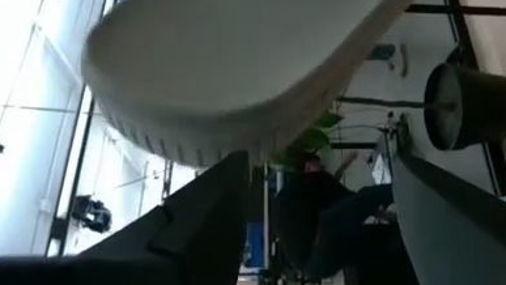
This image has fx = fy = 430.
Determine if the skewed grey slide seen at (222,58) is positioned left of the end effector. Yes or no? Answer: yes
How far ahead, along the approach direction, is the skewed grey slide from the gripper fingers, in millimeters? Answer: 50 millimeters
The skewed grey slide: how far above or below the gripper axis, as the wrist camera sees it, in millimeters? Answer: 16 millimeters up
